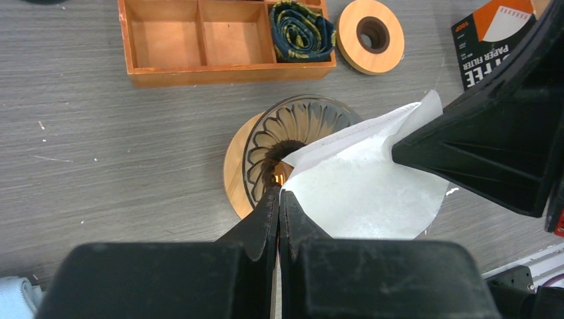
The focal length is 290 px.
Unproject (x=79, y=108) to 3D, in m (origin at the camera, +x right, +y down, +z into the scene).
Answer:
(-0.239, -0.062, 0.336)

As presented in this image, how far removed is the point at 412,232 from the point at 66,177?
1.180 ft

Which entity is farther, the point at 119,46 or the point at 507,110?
the point at 119,46

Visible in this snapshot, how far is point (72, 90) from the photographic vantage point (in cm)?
33.5

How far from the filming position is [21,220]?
12.15 inches

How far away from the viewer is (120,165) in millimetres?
343

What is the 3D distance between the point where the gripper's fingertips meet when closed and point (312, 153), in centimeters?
4.0

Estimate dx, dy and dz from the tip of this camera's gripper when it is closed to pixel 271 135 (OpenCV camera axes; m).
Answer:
(-0.005, -0.037, 0.073)

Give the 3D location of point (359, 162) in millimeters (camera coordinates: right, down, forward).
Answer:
(47, 1, 173)

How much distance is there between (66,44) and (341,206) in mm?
375

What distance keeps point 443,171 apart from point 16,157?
412 millimetres

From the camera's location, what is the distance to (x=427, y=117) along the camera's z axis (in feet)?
0.535

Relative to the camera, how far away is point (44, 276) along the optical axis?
0.310 meters

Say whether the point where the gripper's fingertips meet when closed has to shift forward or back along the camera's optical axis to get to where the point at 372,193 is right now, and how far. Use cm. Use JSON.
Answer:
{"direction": "forward", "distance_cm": 2.4}

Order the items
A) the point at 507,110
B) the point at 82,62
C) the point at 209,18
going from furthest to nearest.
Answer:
the point at 209,18 → the point at 82,62 → the point at 507,110

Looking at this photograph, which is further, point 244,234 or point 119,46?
point 119,46

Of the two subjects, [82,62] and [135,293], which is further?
[82,62]

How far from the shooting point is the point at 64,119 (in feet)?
1.083

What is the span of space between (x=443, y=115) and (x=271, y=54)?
0.263 metres

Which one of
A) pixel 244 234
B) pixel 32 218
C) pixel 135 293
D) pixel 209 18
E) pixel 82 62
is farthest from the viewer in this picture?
pixel 209 18

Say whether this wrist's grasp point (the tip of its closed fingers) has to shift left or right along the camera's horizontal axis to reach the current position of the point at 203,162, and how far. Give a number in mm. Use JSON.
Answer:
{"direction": "left", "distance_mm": 99}

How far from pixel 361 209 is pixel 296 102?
9.0 cm

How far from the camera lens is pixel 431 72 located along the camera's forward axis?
50.8cm

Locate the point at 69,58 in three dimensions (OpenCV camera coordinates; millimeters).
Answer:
(-252, -123, 337)

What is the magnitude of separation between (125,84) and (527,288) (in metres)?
0.735

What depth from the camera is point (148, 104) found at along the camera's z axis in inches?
14.15

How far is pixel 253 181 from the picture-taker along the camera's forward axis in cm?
20.6
